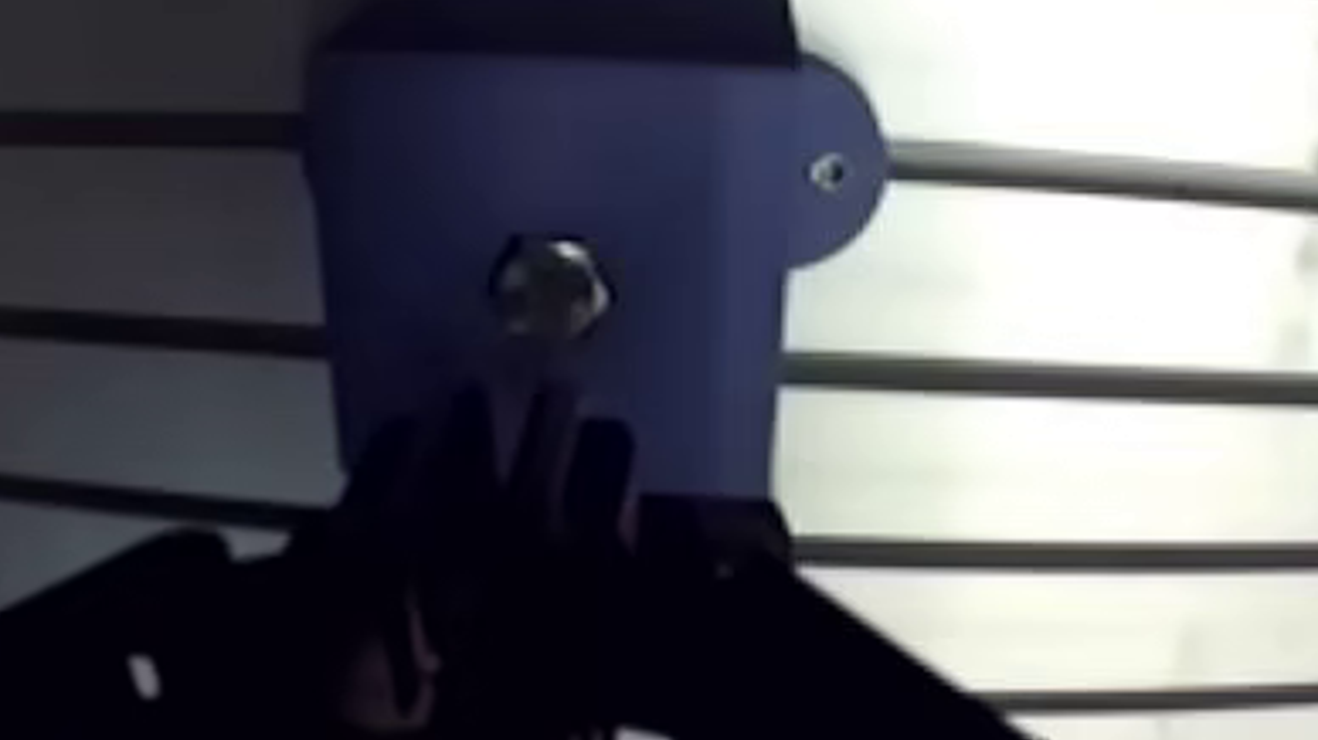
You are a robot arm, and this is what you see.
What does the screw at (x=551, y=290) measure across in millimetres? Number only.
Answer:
18
